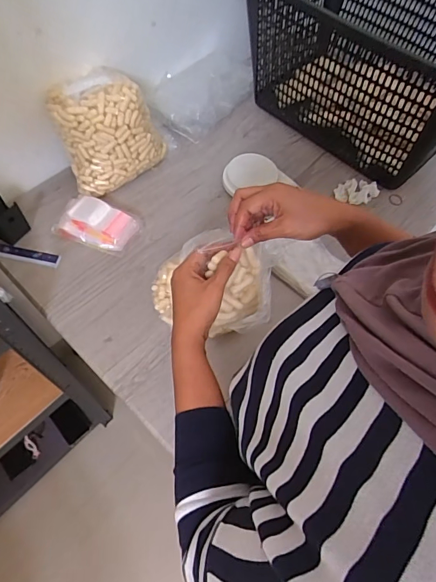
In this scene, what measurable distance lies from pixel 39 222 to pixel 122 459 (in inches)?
36.54

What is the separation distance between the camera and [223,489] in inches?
15.49

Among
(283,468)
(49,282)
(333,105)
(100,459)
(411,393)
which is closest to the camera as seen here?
(411,393)

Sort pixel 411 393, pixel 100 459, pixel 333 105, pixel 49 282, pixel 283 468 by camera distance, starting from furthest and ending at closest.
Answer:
pixel 100 459 > pixel 333 105 > pixel 49 282 > pixel 283 468 > pixel 411 393

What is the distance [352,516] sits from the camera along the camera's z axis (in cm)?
18.3

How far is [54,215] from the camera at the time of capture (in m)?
0.88

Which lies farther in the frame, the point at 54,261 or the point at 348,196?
the point at 348,196

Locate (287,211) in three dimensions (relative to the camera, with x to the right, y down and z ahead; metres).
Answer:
(0.082, -0.093, 0.464)

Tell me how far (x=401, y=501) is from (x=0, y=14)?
818mm

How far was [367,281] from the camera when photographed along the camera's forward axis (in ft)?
1.08

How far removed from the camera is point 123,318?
0.76 m

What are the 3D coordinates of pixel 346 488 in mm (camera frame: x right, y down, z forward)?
(63, 97, 196)

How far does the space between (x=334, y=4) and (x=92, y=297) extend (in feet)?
3.78

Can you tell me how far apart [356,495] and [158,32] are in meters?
1.06

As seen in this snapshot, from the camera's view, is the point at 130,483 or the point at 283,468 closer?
the point at 283,468

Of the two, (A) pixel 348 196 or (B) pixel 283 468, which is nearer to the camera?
(B) pixel 283 468

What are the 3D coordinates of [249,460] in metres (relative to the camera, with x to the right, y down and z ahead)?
(0.023, 0.128, 0.299)

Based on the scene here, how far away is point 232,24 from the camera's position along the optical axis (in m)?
1.07

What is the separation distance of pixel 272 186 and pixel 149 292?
1.302ft

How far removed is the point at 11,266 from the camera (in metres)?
0.80

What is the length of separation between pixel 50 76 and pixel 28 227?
0.973 ft

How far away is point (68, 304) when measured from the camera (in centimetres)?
77.0

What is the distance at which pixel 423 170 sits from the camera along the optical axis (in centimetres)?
93.2
